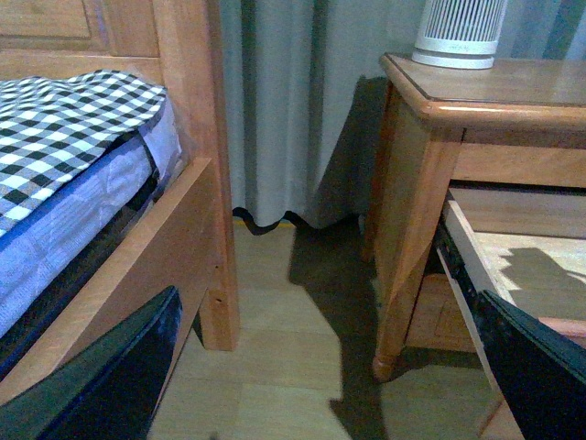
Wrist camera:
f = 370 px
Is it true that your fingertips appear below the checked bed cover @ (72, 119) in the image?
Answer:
yes
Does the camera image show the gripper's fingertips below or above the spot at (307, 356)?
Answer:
above
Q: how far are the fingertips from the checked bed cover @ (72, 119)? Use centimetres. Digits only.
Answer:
30.9
